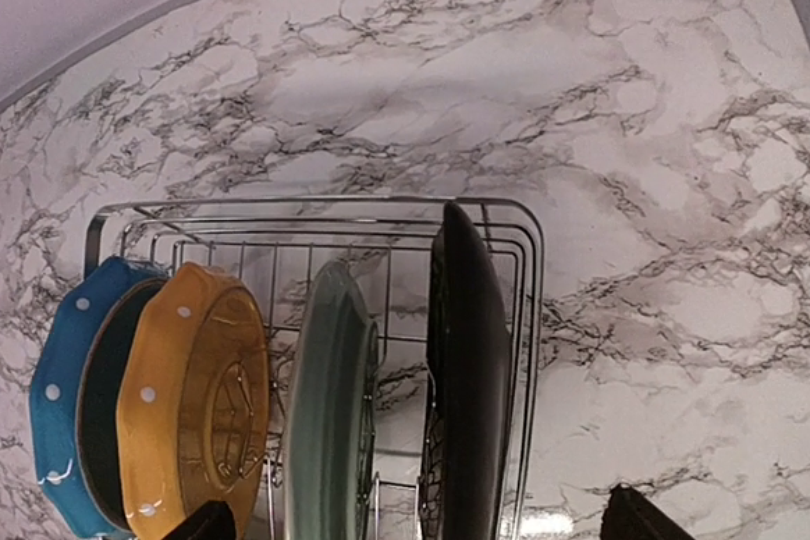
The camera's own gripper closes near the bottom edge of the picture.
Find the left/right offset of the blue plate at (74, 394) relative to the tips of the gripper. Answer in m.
Best guess: 0.170 m to the left.
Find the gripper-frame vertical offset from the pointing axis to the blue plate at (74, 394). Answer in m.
Move the gripper 0.048 m down.
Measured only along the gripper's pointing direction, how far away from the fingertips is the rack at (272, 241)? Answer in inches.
Close to 11.5 in.
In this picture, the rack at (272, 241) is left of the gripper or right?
Pretty sure it's left.
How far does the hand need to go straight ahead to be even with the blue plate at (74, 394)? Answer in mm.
About 90 mm.
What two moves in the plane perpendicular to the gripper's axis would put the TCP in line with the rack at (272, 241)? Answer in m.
You'd move 0.114 m to the left and 0.048 m down.
